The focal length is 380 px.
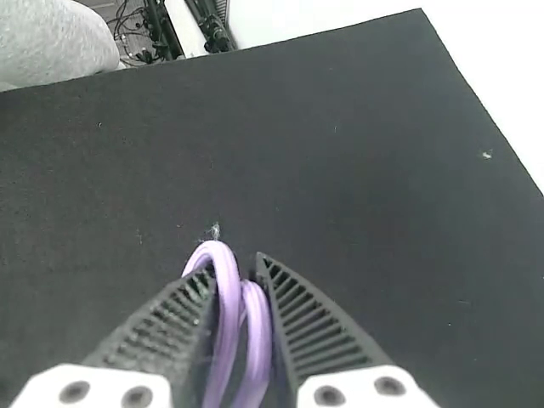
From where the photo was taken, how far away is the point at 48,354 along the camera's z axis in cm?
26.4

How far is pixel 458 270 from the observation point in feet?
0.979

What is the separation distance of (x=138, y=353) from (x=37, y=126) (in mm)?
296

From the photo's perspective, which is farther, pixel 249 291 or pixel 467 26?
pixel 467 26

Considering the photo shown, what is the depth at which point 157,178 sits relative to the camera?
30.9 centimetres

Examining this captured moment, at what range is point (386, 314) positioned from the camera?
28.5 cm

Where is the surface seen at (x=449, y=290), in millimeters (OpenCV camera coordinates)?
(138, 68, 293)

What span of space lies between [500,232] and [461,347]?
0.097 metres

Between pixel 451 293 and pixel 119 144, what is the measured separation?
28.7 cm

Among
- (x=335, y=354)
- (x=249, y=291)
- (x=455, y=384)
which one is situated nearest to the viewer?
(x=335, y=354)

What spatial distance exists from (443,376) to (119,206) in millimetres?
269

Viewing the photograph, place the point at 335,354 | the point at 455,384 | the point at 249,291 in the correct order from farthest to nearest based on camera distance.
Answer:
the point at 455,384, the point at 249,291, the point at 335,354

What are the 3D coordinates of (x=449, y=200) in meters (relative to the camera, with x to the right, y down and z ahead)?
(0.149, -0.001, 0.316)

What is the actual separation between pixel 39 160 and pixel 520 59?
392mm

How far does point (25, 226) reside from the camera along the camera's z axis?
0.292 metres

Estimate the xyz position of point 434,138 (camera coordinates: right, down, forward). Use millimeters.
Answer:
(145, -54, 334)

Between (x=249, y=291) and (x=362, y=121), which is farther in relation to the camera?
(x=362, y=121)

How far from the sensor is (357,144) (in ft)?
1.077

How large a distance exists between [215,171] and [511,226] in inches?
9.57

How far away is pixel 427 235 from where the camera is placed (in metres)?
0.306

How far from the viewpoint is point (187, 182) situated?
30.9 centimetres

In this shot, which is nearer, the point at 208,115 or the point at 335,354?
the point at 335,354

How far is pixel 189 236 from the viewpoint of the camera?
0.295m
